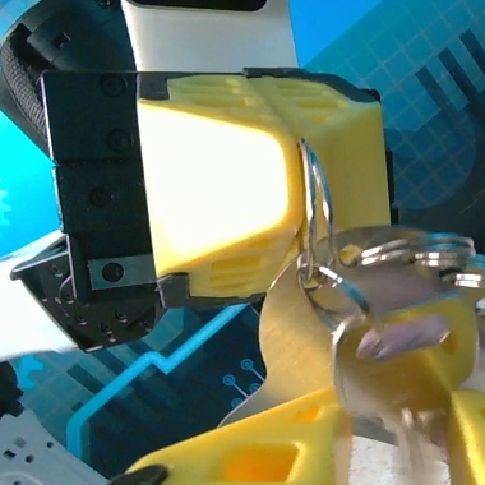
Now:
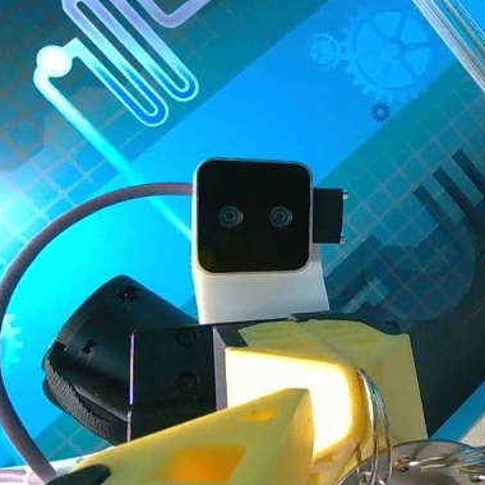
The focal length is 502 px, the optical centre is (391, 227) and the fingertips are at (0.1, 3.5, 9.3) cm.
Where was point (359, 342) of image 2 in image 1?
[312, 107]
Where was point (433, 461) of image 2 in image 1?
[393, 247]
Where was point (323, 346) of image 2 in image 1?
[265, 108]
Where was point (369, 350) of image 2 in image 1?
[322, 117]
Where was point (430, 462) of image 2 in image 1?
[390, 249]
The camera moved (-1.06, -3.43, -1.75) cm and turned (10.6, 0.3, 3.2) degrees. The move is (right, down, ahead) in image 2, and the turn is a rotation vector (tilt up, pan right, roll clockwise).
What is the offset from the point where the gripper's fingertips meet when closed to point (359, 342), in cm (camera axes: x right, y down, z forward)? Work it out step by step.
Same point in image 1: (312, 107)
Lens distortion: small
Without the rotation = (312, 107) rotated by (-10.6, -0.3, -3.2) degrees = (307, 206)
Disparity in y = 206 - 342 = -136 px
Pixels from centre = 206 - 227 = -21 px
Depth = (focal length · move down - pixels from centre · move ahead) / disparity = (502 · (-3.43) - (-21) · (-1.75)) / (-136) = (-1721.86 - 36.75) / (-136) = -1758.61 / (-136) = 12.9 cm
Right of the camera = (x - centre x) · depth / focal length = (359 - 391) · 12.9 / 502 = -0.8 cm
Down from the camera = (y - centre y) · depth / focal length = (342 - 227) · 12.9 / 502 = 3.0 cm
From the fingertips = (right, down, depth) - fingertips = (-0.8, 3.0, 12.9) - (0.1, 3.5, 9.3) = (-0.9, -0.5, 3.6) cm
Between the fingers? no
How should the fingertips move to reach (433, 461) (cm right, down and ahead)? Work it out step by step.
Same point in image 1: (393, 247)
Lens distortion: small
Without the rotation = (393, 247) rotated by (-10.6, -0.3, -3.2) degrees = (394, 342)
Disparity in y = 342 - 461 = -119 px
Pixels from centre = 342 - 227 = 115 px
Depth = (focal length · move down - pixels from centre · move ahead) / disparity = (502 · (-3.43) - 115 · (-1.75)) / (-119) = (-1721.86 - (-201.25)) / (-119) = -1520.61 / (-119) = 12.8 cm
Right of the camera = (x - centre x) · depth / focal length = (433 - 391) · 12.8 / 502 = 1.1 cm
Down from the camera = (y - centre y) · depth / focal length = (461 - 227) · 12.8 / 502 = 6.0 cm
From the fingertips = (right, down, depth) - fingertips = (1.1, 6.0, 12.8) - (0.1, 3.5, 9.3) = (1.0, 2.5, 3.5) cm
Between the fingers? no
